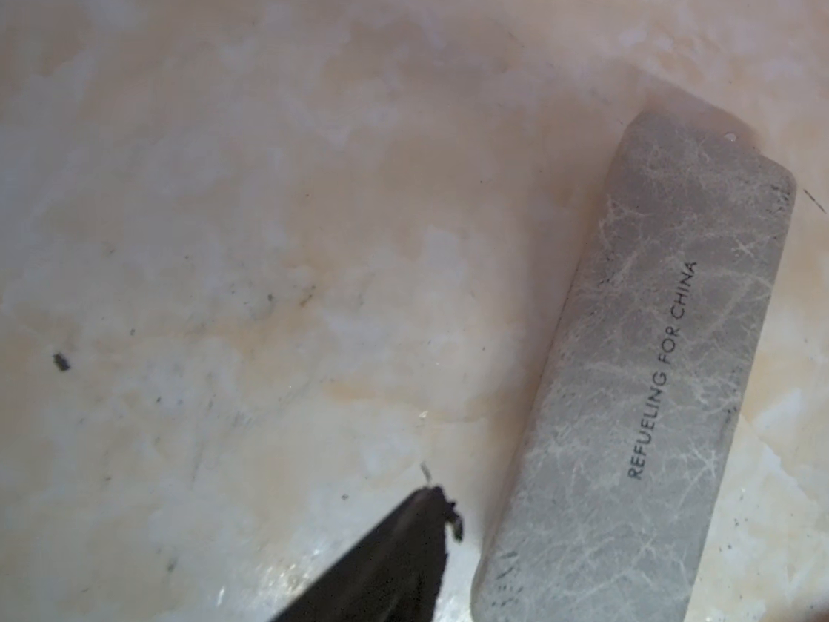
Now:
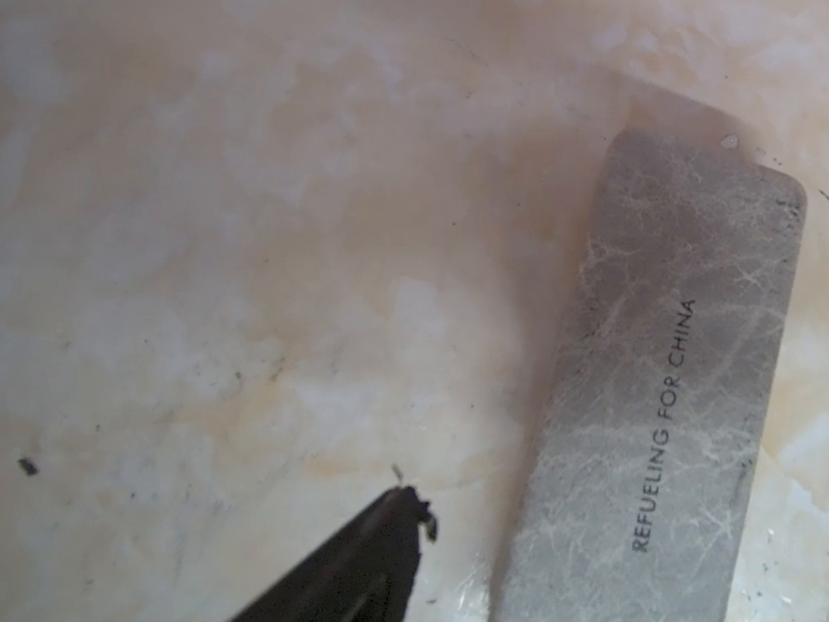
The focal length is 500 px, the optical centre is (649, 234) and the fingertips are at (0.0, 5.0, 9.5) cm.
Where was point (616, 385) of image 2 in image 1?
[624, 328]
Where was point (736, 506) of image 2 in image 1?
[720, 447]
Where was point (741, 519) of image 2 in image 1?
[723, 462]
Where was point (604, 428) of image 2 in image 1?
[611, 365]
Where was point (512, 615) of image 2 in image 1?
[517, 525]
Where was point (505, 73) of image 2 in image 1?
[538, 54]
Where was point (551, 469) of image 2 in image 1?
[562, 397]
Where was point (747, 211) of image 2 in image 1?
[745, 191]
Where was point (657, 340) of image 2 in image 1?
[662, 293]
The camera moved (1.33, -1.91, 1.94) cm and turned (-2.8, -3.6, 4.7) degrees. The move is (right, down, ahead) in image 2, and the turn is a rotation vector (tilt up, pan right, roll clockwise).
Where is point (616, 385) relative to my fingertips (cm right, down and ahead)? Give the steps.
In image 1: (624, 328)
Lens distortion: small
With the camera's turn undone = (624, 328) rotated by (2.8, 3.6, -4.7) degrees = (662, 303)
Shift in y = 303 - 385 = -82 px
Pixels from centre = 303 - 234 = 69 px
Depth = (focal length × move down - pixels from centre × move ahead) / shift = (500 × (-1.91) - 69 × 1.94) / (-82) = (-955 - 133.86) / (-82) = -1088.86 / (-82) = 13.3 cm
Right of the camera ≈ -0.9 cm
Down from the camera ≈ 3.8 cm
From the fingertips = (right, down, depth) - fingertips = (-0.9, 3.8, 13.3) - (0.0, 5.0, 9.5) = (-0.9, -1.2, 3.8) cm
If I closed now, would that point be between the fingertips? no
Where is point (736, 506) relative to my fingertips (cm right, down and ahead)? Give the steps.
In image 1: (720, 447)
Lens distortion: small
With the camera's turn undone = (720, 447) rotated by (2.8, 3.6, -4.7) degrees = (767, 413)
Shift in y = 413 - 506 = -93 px
Pixels from centre = 413 - 234 = 179 px
Depth = (focal length × move down - pixels from centre × move ahead) / shift = (500 × (-1.91) - 179 × 1.94) / (-93) = (-955 - 347.26) / (-93) = -1302.26 / (-93) = 14.0 cm
Right of the camera ≈ 2.4 cm
Down from the camera ≈ 7.2 cm
From the fingertips = (right, down, depth) - fingertips = (2.4, 7.2, 14.0) - (0.0, 5.0, 9.5) = (2.4, 2.2, 4.5) cm
If I closed now, would that point be between the fingertips? no
